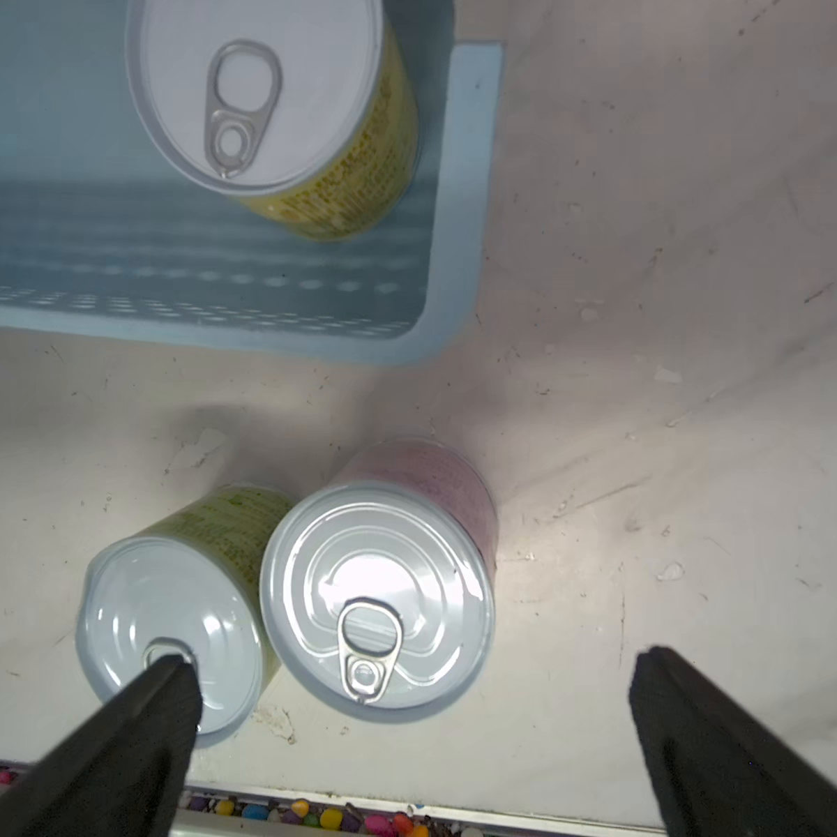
left/right + up/down from the tool axis to the light blue basket at (35, 222) -> It needs 17.8 cm to the left and 6.3 cm up.
What distance along the pointing axis separates the jaws from the light blue basket at (35, 222)? -> Close to 16.9 cm.
